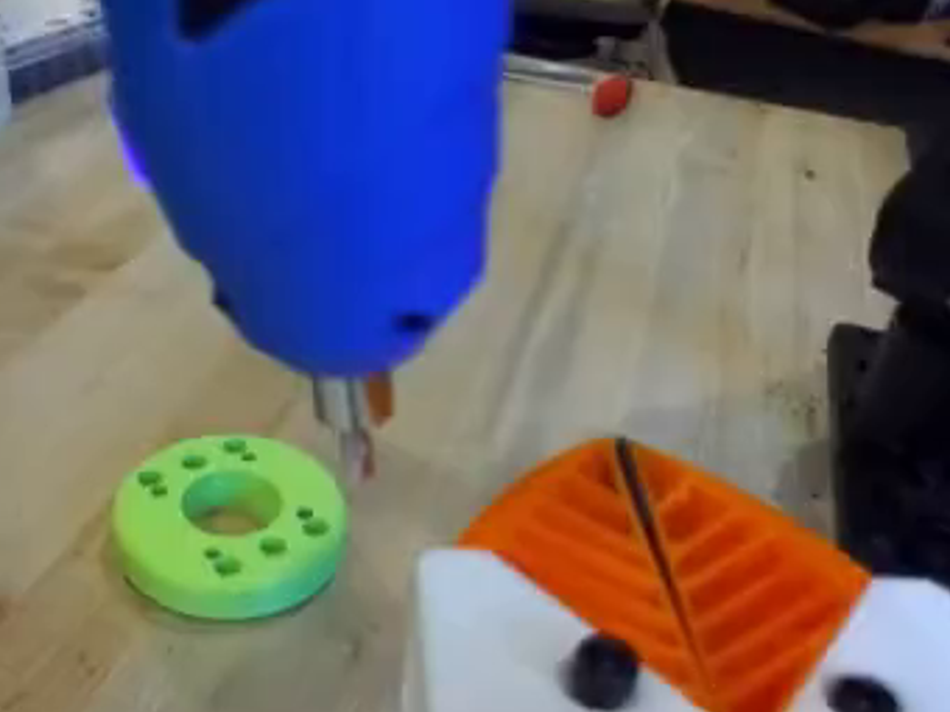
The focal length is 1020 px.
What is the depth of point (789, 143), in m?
0.814
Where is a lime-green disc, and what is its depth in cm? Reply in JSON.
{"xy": [227, 506], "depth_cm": 40.3}
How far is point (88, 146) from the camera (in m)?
0.687
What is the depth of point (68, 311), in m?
0.523
